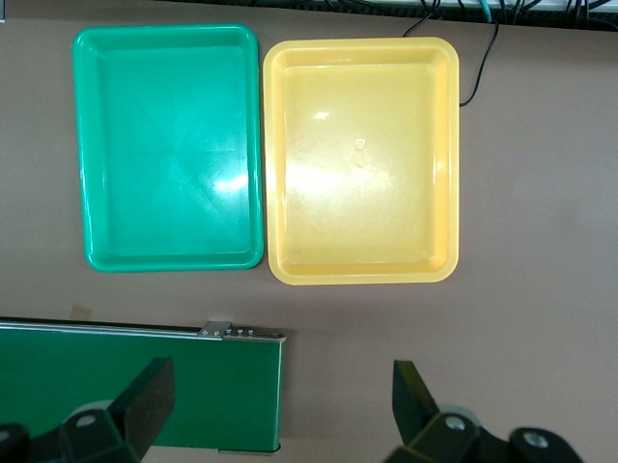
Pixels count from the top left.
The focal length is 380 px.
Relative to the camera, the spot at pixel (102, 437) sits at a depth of 10 centimeters.
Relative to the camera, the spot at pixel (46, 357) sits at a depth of 48 centimeters.
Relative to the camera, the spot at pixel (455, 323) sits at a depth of 55 centimeters.
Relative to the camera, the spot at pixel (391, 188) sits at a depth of 54 centimeters.
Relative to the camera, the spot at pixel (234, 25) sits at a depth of 50 centimeters.
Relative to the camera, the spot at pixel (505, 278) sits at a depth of 55 centimeters.
